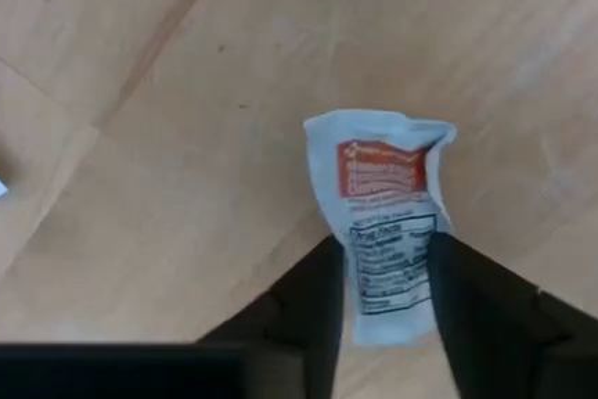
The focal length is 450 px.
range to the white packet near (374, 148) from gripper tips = 3.6 cm
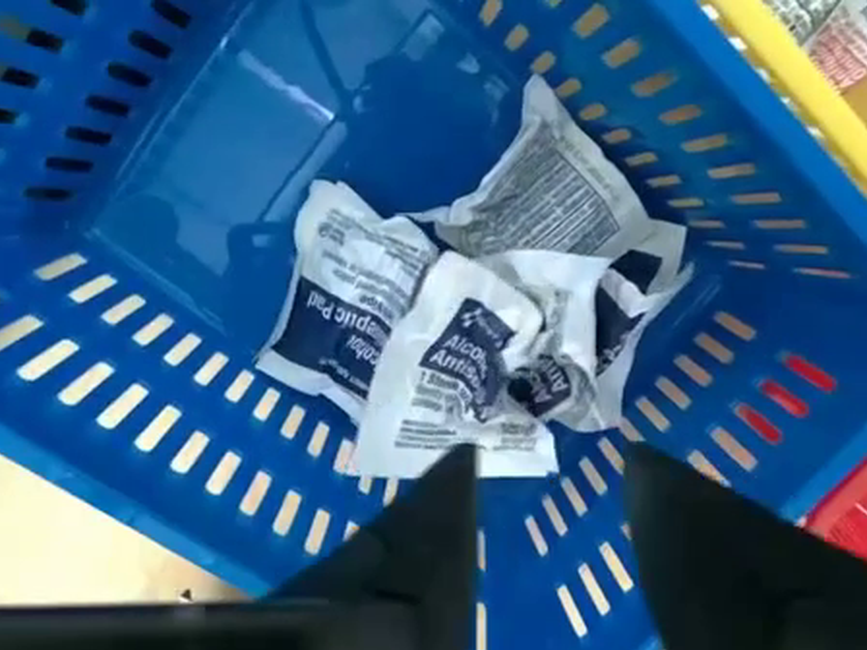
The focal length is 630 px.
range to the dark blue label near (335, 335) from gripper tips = 5.6 cm
